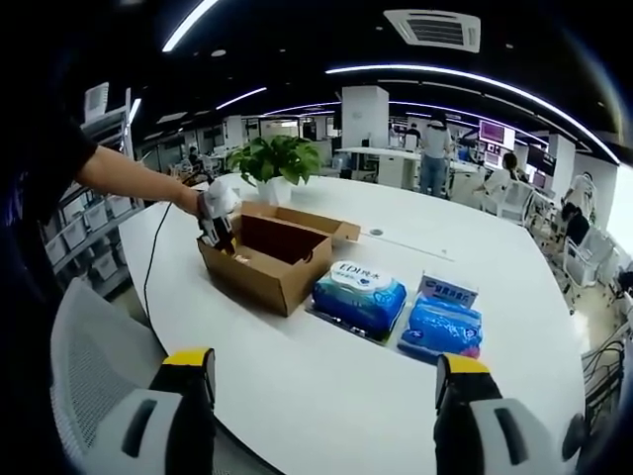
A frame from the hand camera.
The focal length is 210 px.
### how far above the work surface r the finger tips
17.0 centimetres

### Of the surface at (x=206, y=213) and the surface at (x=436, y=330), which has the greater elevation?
the surface at (x=206, y=213)

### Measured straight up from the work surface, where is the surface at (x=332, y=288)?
5.4 centimetres

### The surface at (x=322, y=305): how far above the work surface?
1.6 centimetres

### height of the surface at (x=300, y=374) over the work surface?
0.0 centimetres

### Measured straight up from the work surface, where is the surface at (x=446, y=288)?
5.0 centimetres

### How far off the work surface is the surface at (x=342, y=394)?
0.0 centimetres

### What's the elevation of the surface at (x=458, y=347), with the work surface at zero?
4.3 centimetres

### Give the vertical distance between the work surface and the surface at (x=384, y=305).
5.6 centimetres

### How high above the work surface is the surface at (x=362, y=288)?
6.9 centimetres

